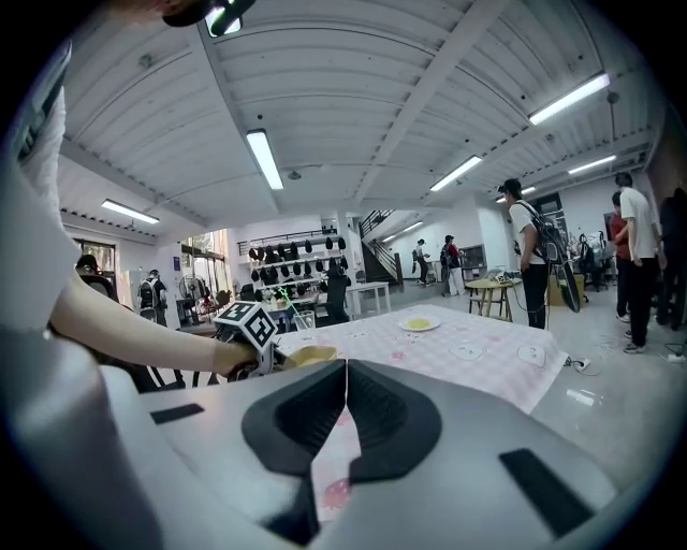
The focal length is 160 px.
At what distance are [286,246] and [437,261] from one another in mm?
4317

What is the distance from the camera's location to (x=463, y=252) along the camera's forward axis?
13.916ft

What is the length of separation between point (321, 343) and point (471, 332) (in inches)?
20.24

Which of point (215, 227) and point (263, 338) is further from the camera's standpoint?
point (215, 227)

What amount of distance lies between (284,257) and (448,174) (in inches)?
142.78

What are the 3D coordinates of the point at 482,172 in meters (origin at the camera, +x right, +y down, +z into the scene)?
(3.167, -2.457, 2.665)

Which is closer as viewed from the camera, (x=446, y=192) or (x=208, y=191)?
(x=208, y=191)

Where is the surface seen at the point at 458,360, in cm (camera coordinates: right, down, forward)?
(27.5, 19.8, 32.1)

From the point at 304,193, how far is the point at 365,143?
1.834 m

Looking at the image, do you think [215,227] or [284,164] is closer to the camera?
[284,164]

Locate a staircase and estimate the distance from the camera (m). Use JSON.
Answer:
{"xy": [370, 257], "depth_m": 5.434}

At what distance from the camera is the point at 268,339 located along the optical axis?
0.265 meters

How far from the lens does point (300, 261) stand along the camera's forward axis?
10.837ft

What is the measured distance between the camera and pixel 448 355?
35.4 cm

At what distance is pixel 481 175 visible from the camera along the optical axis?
279.9 cm

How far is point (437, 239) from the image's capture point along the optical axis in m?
4.739

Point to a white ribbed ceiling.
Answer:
[353,97]

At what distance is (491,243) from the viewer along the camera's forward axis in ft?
11.928

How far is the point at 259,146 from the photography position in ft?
4.525
